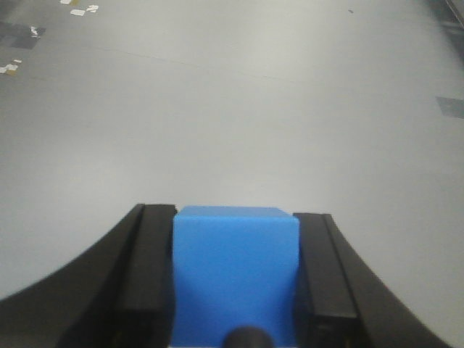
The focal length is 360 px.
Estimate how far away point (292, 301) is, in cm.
9.1
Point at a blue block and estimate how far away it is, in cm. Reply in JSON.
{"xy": [236, 275], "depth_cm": 9.1}
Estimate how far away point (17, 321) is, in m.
0.058
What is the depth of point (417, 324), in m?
0.069
